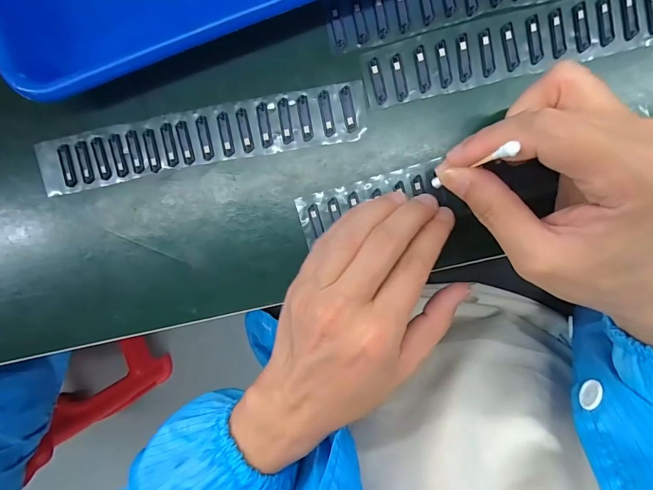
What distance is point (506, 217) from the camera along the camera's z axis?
178mm

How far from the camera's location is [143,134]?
0.244m

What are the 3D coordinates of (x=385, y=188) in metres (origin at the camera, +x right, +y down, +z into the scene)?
(0.038, -0.036, 0.237)

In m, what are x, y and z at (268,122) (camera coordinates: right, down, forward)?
(-0.037, -0.079, 0.238)

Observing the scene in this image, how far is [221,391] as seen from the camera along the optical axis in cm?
27.0

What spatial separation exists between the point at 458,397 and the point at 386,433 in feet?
0.175

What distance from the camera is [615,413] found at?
22.6 centimetres

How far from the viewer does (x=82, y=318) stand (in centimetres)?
26.6

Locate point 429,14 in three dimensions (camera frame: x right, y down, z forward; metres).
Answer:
(0.062, -0.139, 0.225)

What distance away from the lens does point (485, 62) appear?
0.225m

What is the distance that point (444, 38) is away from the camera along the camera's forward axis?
0.224 m

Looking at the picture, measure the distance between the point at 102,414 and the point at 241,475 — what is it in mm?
863

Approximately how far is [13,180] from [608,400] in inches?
16.48

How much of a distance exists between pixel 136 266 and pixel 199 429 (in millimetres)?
116

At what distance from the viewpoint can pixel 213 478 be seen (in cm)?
22.0

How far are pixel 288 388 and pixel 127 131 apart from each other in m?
0.195

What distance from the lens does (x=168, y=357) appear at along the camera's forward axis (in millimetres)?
1097

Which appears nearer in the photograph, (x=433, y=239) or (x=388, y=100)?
(x=433, y=239)

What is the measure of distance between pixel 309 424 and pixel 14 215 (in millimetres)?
246

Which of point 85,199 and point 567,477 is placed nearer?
point 567,477

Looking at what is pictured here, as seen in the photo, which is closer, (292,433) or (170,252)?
(292,433)
